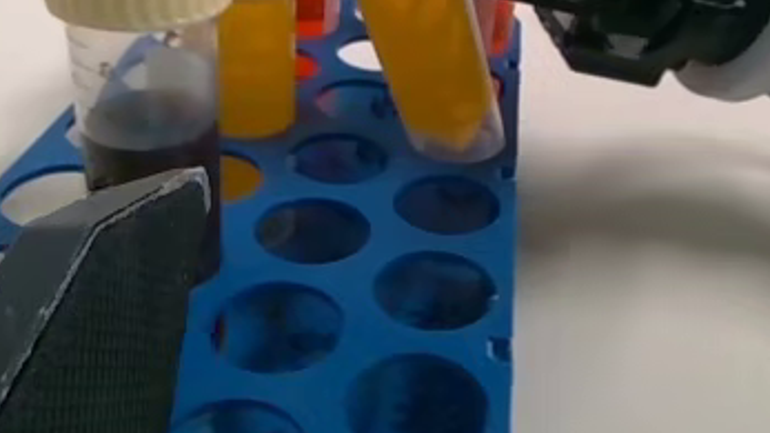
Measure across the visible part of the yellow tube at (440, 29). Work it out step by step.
Real size ≈ 2.9 cm
Edges: (377, 54), (477, 16)
Apparent size = sqrt((477 - 377)^2 + (54 - 16)^2) = 107 px
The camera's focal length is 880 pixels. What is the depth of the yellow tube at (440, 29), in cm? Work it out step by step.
Depth = focal length * real size / apparent size = 880 * 2.9 / 107 = 23.9 cm
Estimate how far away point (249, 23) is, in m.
0.243
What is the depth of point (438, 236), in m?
0.218
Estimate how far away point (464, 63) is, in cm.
24.0
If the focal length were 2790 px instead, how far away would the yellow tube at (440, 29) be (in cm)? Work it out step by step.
Depth = focal length * real size / apparent size = 2790 * 2.9 / 107 = 75.6 cm
